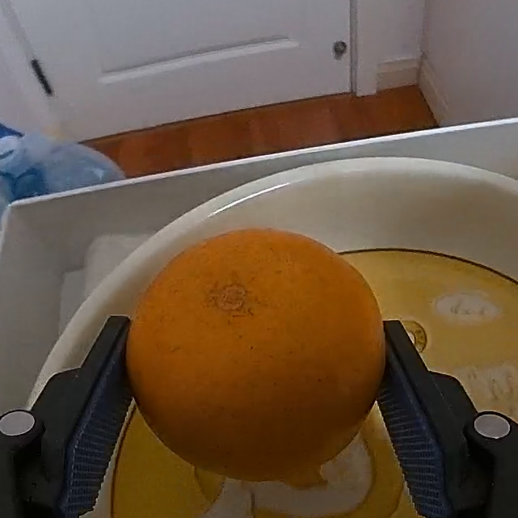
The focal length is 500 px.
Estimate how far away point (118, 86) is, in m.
1.148
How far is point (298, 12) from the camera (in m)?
1.053
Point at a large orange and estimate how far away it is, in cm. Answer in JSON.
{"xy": [257, 339], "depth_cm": 8.6}
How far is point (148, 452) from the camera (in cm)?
13.2
